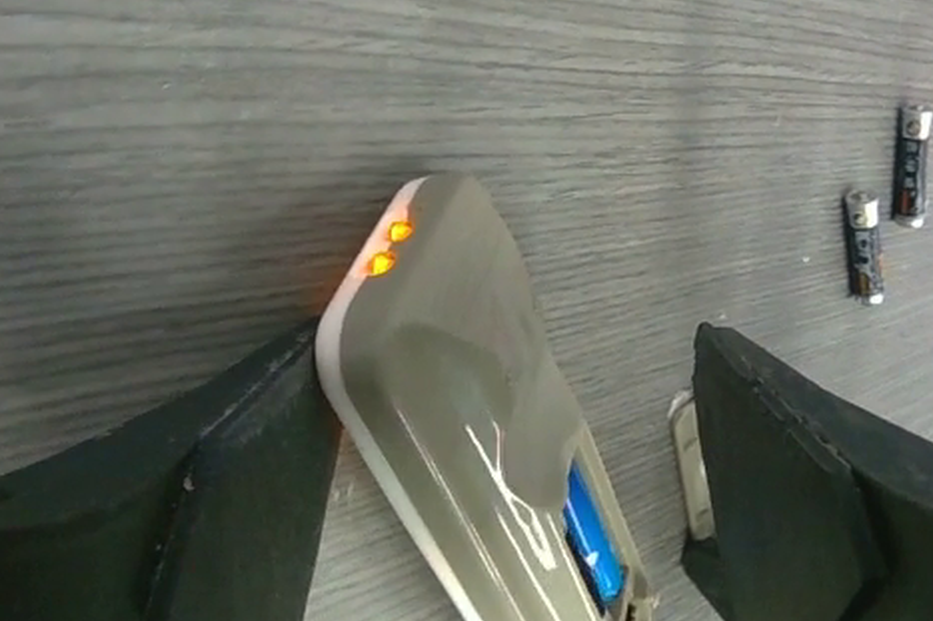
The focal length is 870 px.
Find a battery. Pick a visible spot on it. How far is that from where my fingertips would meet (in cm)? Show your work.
Where the fingertips would meet: pixel (513, 346), depth: about 14.9 cm
Battery: pixel (910, 116), depth: about 29.1 cm
Forward = object depth - fingertip depth = 29.1 - 14.9 = 14.2 cm
Right of the fingertips: about 13.1 cm
Down from the fingertips: about -6.0 cm
Total distance = sqrt(forward^2 + right^2 + down^2) = sqrt(14.2^2 + 13.1^2 + (-6.0)^2) = 20.2 cm
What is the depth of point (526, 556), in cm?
14.4
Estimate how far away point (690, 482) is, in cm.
24.1
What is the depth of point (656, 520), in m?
0.240
